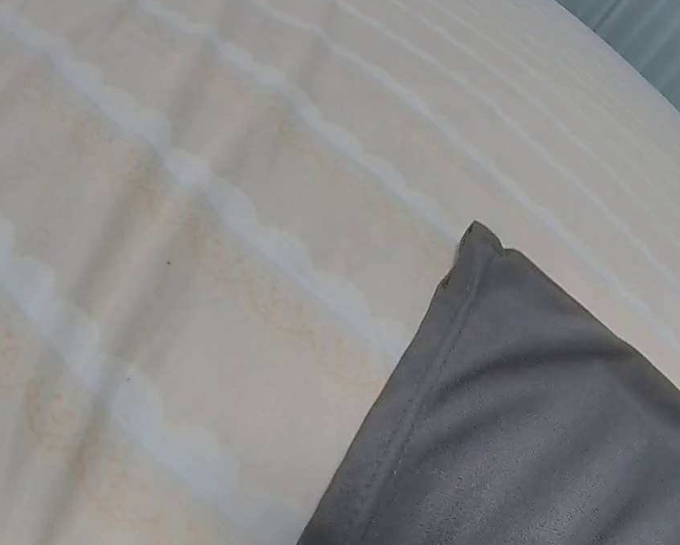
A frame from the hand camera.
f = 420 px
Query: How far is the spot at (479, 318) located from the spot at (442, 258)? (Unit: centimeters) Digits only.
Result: 3.8
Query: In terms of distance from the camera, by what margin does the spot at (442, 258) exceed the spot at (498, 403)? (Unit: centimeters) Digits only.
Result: 4.7
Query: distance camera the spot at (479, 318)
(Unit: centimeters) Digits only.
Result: 16.5
